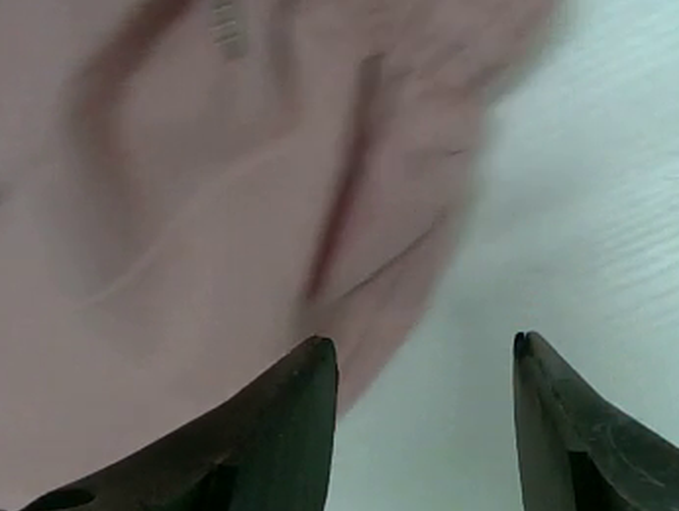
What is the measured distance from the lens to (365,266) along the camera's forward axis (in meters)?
0.22

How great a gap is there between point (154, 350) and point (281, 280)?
0.05 metres

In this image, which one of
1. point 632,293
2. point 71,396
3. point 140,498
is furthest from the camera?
point 71,396

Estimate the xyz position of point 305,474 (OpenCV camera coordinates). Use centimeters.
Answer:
(-0.5, 3.2, 11.5)

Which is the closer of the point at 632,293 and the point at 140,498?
the point at 140,498

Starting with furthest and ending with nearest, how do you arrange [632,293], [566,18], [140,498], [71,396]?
[71,396], [632,293], [566,18], [140,498]

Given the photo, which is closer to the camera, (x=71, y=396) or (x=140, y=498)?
(x=140, y=498)

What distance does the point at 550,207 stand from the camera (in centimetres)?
20.3

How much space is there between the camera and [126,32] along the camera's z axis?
213 millimetres

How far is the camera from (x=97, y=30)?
0.705ft

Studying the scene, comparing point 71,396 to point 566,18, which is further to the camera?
point 71,396

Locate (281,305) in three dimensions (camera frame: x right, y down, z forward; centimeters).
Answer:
(-1.6, 1.5, 23.4)

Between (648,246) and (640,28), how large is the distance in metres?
0.06

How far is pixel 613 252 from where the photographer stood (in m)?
0.20

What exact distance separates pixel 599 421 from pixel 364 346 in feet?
0.46

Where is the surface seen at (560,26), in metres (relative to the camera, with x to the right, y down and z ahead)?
(0.054, -0.057, 0.185)

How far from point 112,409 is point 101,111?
9.9cm

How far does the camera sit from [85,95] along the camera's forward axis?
0.732 feet

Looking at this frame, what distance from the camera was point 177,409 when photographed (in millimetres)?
258

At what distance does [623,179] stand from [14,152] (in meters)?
0.17

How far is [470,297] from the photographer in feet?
0.72

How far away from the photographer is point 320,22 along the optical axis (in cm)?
20.0

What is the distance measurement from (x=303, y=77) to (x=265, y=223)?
0.04 metres
